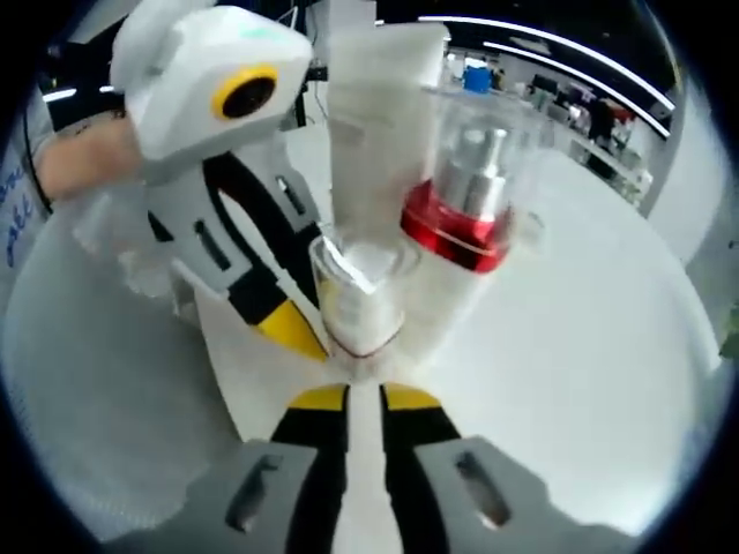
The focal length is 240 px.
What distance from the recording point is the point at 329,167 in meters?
0.37

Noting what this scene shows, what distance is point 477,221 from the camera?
0.07 m

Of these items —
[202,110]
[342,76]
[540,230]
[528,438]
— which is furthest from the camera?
[540,230]

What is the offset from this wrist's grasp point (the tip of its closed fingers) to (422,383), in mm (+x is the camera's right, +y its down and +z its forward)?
(28, 22, 31)

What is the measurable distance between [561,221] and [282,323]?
0.43 metres

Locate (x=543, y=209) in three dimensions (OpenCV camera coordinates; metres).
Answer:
(0.296, -0.112, 0.318)

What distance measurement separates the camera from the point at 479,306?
20.0cm

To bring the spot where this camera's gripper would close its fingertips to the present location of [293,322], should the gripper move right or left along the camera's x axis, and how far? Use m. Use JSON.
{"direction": "left", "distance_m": 0.047}

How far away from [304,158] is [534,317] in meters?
0.44

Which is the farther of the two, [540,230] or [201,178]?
[540,230]

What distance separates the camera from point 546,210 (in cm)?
31.8

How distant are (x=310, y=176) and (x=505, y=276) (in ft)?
1.02

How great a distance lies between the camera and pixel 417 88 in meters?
0.06

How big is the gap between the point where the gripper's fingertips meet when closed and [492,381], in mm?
93

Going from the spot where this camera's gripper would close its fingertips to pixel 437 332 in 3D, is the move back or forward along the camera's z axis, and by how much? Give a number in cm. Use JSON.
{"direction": "back", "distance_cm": 2.0}

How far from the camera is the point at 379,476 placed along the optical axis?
0.379ft

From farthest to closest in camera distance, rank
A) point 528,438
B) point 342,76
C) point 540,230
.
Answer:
point 540,230 > point 528,438 > point 342,76

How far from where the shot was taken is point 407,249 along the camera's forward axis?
78 millimetres

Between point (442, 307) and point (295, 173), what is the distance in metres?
0.10

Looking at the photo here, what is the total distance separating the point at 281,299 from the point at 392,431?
2.97 inches

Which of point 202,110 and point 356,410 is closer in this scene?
point 202,110

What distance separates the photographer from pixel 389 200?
0.10m

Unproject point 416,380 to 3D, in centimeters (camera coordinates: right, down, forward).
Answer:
(3.5, 7.5, 16.1)

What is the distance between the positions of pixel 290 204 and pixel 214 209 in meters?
0.04

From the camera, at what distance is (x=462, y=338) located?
0.18 meters

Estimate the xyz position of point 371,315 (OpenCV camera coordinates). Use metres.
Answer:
(0.001, 0.014, 0.083)

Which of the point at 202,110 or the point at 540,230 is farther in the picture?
the point at 540,230
